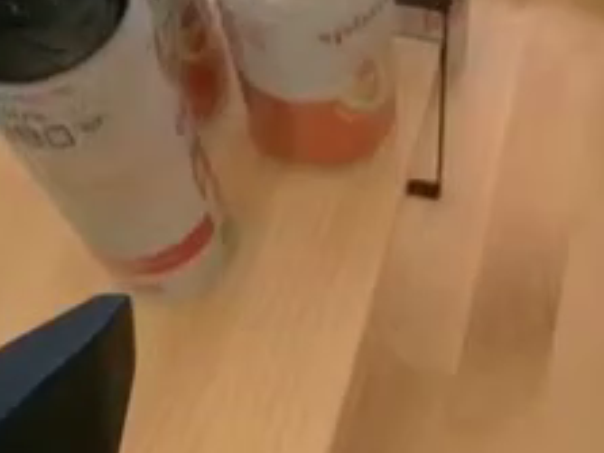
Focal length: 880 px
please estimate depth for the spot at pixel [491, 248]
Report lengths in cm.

51.9 centimeters

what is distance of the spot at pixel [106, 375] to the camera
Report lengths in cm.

9.9 centimeters

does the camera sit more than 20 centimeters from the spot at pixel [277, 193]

yep

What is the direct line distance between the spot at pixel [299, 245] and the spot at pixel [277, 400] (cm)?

6.5 centimeters

